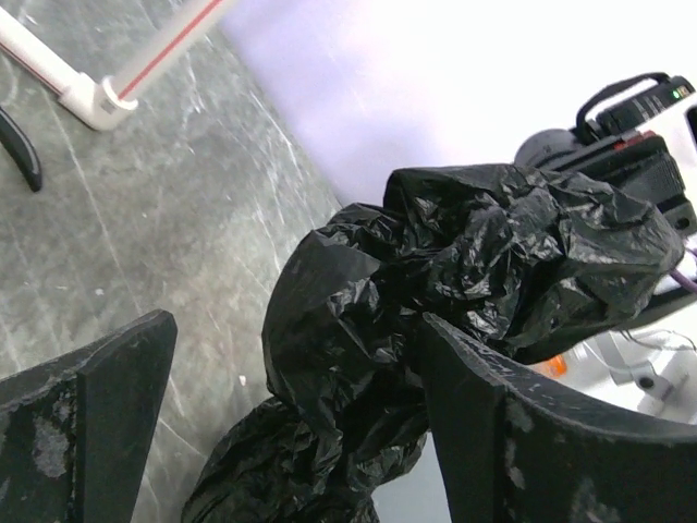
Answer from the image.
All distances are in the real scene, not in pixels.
Question: The spot at pixel (149, 465) is how far from the spot at pixel (439, 270)? Reply in plain English.
Answer: That's roughly 0.29m.

Question: So how far is the spot at pixel (125, 86) from the spot at pixel (197, 458)? Reply in plain English.
Answer: It comes to 0.31m.

Question: Does the spot at pixel (644, 101) lie farther from the camera than the spot at pixel (464, 368)? Write 1 for yes and 0 for no.
Answer: 1

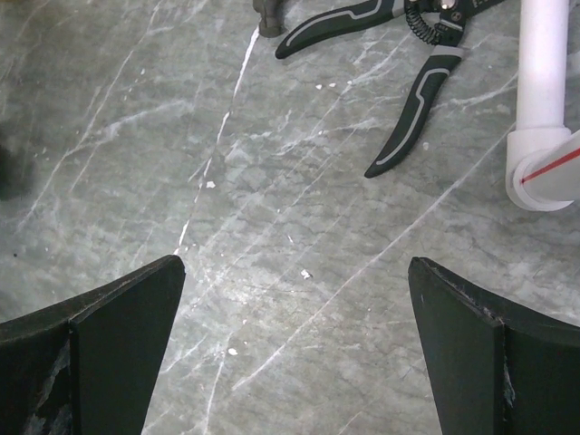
Question: The spot at pixel (510, 33) is how far from the spot at pixel (508, 62)? Reply in plain English.
Answer: That's roughly 0.02m.

Question: So how far is the spot at pixel (253, 143) from the spot at pixel (54, 164)? Reply in plain English.
Answer: It comes to 0.23m.

Question: Does the spot at pixel (54, 164) lie farther from the camera than the spot at pixel (508, 62)? Write 1 for yes and 0 for no.
Answer: 1

